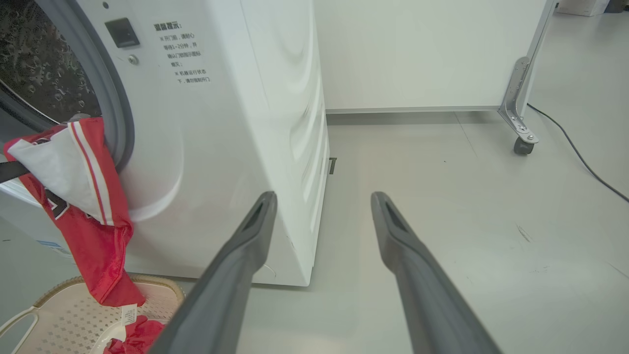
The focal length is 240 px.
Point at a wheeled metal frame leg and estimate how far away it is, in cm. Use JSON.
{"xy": [523, 148], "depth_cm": 72.4}
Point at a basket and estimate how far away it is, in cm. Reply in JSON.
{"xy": [75, 326], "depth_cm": 44.2}
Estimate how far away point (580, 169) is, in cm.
67.2
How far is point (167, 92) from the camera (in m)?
0.224
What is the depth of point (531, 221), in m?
0.582
